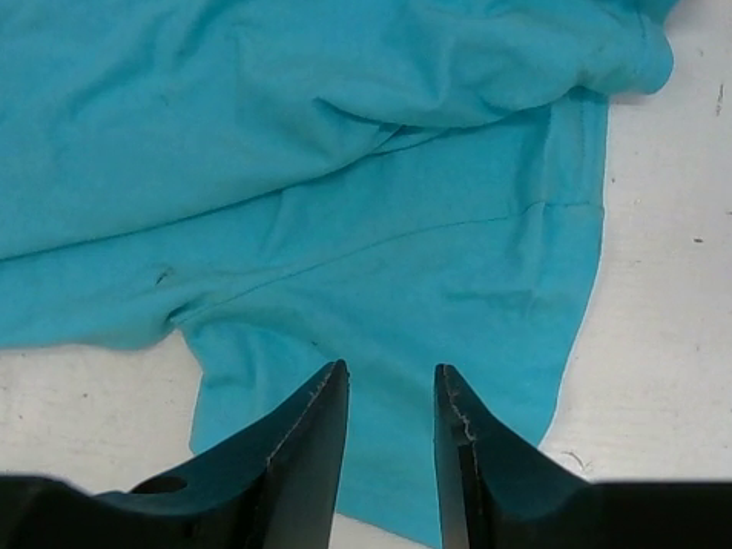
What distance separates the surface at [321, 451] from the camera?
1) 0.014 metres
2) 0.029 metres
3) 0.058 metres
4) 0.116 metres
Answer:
4
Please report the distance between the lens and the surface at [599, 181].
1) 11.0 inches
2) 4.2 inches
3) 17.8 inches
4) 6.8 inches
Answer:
1
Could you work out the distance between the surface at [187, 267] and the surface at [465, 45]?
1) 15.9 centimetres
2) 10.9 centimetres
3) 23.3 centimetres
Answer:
1
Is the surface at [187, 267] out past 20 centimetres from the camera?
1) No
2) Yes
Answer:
2
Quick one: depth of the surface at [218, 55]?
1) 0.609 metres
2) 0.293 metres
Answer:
2
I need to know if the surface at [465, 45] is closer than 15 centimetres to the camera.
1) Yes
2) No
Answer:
2
